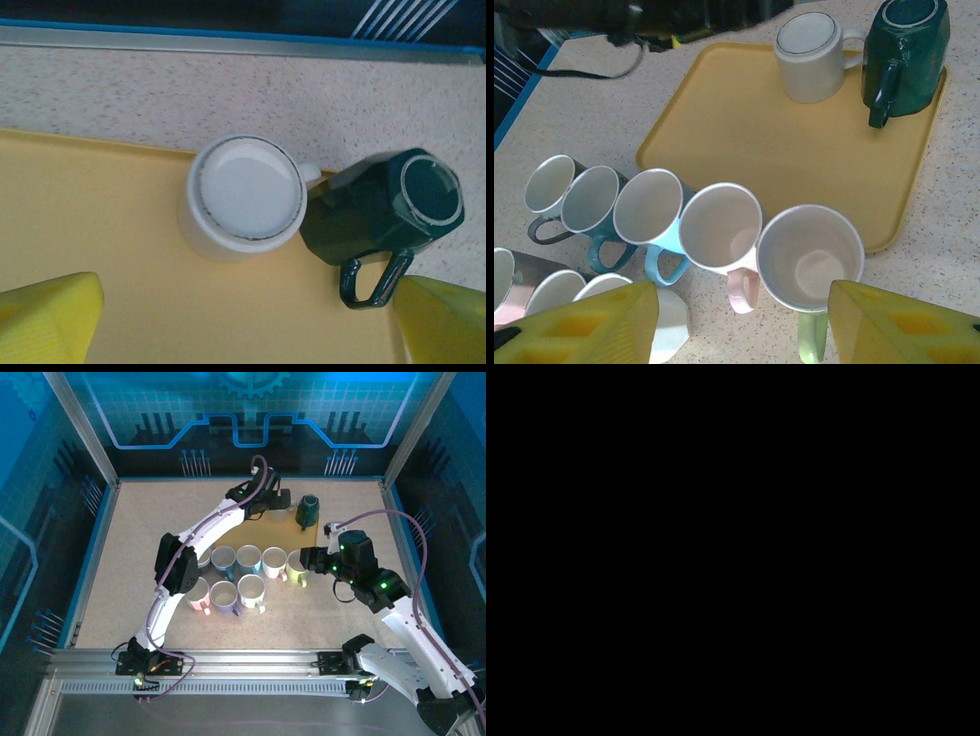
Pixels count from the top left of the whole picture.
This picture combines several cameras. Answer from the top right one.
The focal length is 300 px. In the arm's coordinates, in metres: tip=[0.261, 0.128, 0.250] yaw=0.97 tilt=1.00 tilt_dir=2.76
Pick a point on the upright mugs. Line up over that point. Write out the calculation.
Upright mugs: at (722, 227)
Where the gripper would land: (808, 324)
Error right in the image ~ -0.092 m
Error up in the image ~ 0.106 m
Image right, in the arm's axes = (cos(yaw), sin(yaw)) = (cos(0.97), sin(0.97)) = (0.565, 0.825)
Image up, in the arm's axes = (-sin(yaw), cos(yaw)) = (-0.825, 0.565)
Move = error right * image right + error up * image up = -0.092 * (0.565, 0.825) + 0.106 * (-0.825, 0.565) = (-0.139, -0.016) m
Goal = tip + move = (0.261, 0.128) + (-0.139, -0.016) = (0.122, 0.112) m
Distance to move = sqrt((-0.139)**2 + (-0.016)**2) = 0.140 m
Lined up before moving (within 0.02 m)? 0.140 >= 0.02, so no
